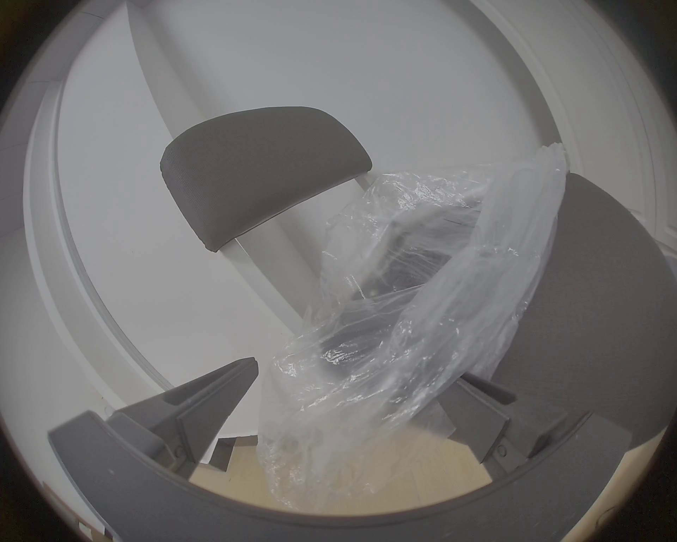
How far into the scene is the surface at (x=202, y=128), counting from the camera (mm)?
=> The depth is 181 millimeters.
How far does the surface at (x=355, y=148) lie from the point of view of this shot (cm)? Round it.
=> Approximately 35 centimeters.
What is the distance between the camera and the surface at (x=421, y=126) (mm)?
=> Looks like 464 millimeters.
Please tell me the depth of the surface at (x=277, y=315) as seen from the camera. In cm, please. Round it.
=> Roughly 22 centimeters from the viewpoint.
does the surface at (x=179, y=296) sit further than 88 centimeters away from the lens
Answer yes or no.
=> No.
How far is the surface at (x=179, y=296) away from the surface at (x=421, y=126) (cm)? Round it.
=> Straight line: 88 centimeters.
